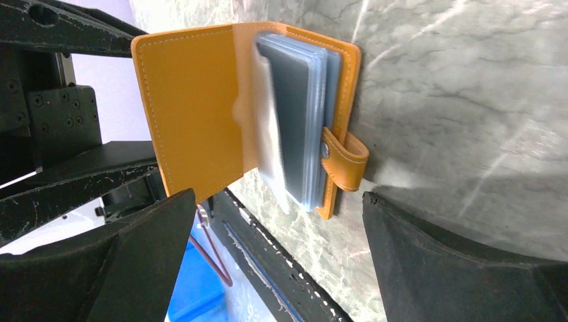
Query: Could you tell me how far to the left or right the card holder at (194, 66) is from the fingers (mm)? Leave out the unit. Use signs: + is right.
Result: -43
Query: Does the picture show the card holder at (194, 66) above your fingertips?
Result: yes
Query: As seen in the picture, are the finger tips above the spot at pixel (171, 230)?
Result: yes
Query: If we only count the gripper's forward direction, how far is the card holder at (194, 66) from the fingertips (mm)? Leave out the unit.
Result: 49
